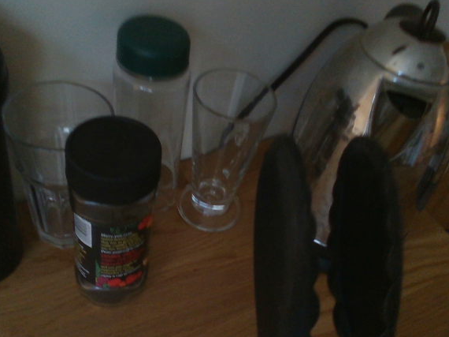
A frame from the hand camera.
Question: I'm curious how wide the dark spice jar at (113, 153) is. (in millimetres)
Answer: 55 millimetres

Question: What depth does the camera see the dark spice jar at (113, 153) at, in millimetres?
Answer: 326 millimetres

